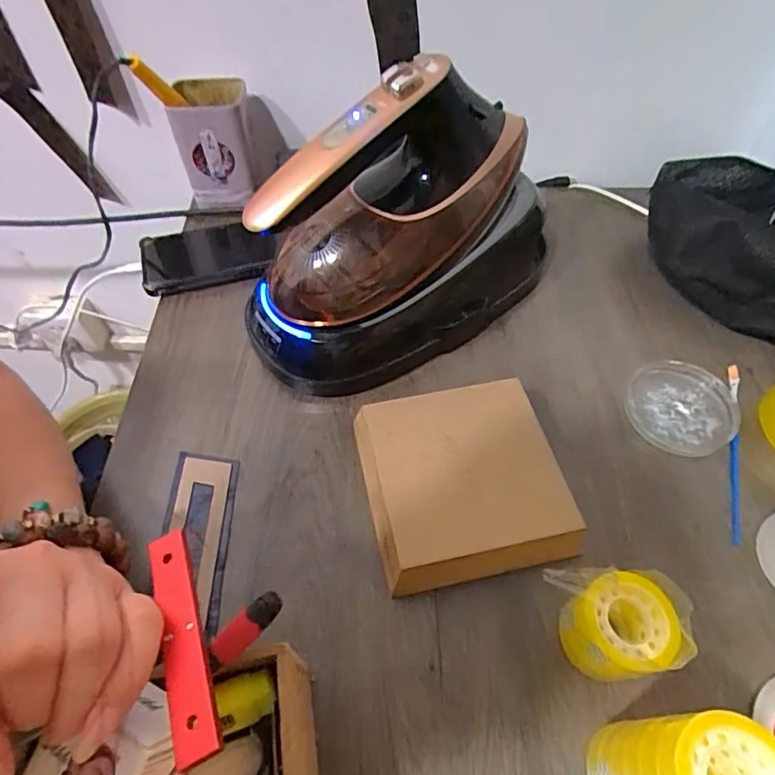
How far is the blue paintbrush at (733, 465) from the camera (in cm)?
41.0
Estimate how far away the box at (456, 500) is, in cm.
37.4
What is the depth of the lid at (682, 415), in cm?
42.9
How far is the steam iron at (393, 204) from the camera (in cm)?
41.1
